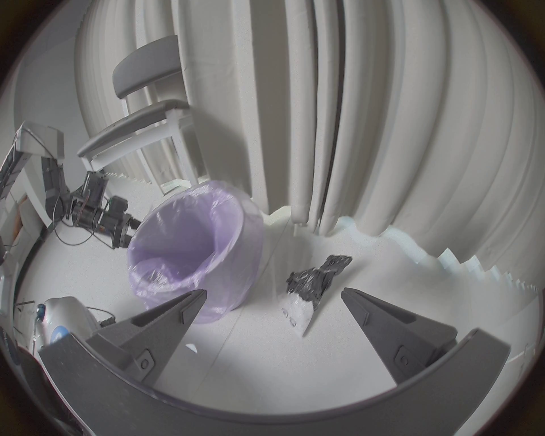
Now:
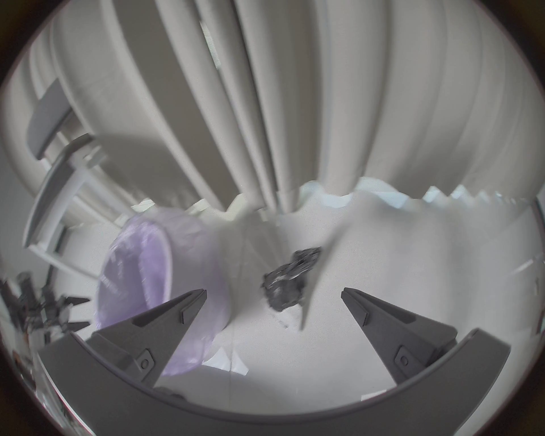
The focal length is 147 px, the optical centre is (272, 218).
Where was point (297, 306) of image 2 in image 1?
[312, 307]
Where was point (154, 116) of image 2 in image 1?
[253, 117]
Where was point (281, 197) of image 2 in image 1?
[322, 219]
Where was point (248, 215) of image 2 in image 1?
[286, 225]
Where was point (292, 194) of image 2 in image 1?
[332, 219]
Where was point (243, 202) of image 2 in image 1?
[286, 213]
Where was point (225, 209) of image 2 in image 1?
[269, 213]
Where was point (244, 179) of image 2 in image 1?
[300, 193]
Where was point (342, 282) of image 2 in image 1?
hidden
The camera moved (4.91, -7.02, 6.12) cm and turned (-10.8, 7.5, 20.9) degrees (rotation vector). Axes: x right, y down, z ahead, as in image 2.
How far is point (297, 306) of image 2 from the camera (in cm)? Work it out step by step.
Match in image 1: (312, 307)
Lens distortion: too large to triangulate
Depth by eye ≈ 26.3 cm
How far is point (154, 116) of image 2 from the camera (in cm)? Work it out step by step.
Match in image 1: (253, 117)
Lens distortion: too large to triangulate
Depth by eye ≈ 21.2 cm
